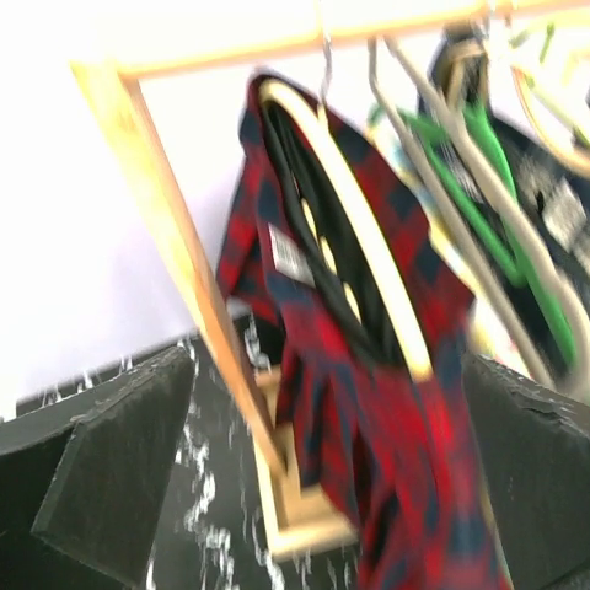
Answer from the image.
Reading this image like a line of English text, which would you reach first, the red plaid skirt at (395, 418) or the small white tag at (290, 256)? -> the small white tag
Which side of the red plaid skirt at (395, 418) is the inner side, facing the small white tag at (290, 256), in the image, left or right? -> left
